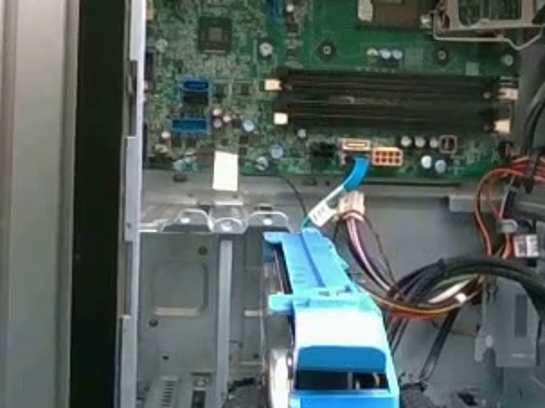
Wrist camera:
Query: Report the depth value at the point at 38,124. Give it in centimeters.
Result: approximately 46.0 cm
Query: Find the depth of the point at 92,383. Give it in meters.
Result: approximately 0.302 m
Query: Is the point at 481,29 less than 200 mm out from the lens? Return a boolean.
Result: false
